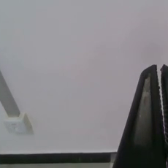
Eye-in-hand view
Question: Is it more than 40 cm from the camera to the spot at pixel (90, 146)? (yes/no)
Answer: yes

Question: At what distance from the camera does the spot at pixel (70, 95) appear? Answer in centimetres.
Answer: 73.9 cm.

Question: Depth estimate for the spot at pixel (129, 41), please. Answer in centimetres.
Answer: Somewhere near 58.7 cm.

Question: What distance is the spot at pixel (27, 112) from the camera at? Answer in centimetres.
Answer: Depth: 81.4 cm.

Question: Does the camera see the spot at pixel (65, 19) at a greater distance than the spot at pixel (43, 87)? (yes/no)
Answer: no

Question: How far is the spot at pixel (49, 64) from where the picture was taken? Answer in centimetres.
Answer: 67.3 cm or so.

